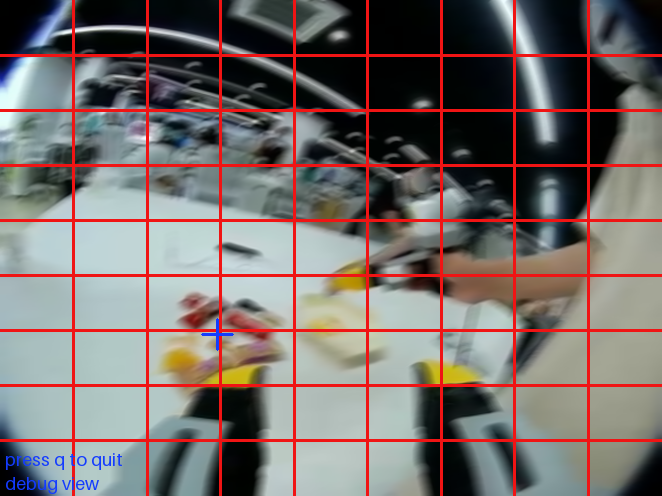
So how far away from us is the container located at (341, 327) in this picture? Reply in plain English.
The distance between the lens and the container located at (341, 327) is 496 mm.
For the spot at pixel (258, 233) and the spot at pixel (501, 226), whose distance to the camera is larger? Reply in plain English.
Of the spot at pixel (258, 233) and the spot at pixel (501, 226), the one farther from the camera is the spot at pixel (501, 226).
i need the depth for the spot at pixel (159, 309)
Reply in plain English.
In this image, the depth of the spot at pixel (159, 309) is roughly 317 mm.
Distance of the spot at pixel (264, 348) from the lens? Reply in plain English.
Seen from the camera, the spot at pixel (264, 348) lies at a depth of 334 mm.
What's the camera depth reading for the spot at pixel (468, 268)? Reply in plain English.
The distance from the camera to the spot at pixel (468, 268) is 273 mm.
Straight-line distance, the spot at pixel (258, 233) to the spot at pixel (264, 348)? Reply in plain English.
Measured point to point, the spot at pixel (258, 233) and the spot at pixel (264, 348) are 625 mm apart.
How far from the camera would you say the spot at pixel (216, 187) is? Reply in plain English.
From the viewpoint of this photo, the spot at pixel (216, 187) is 1824 mm away.
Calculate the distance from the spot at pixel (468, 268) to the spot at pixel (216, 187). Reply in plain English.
Taking depth into account, the spot at pixel (468, 268) and the spot at pixel (216, 187) are 2012 mm apart.
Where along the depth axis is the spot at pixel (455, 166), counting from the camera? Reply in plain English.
The camera is separated from the spot at pixel (455, 166) by 4830 mm.
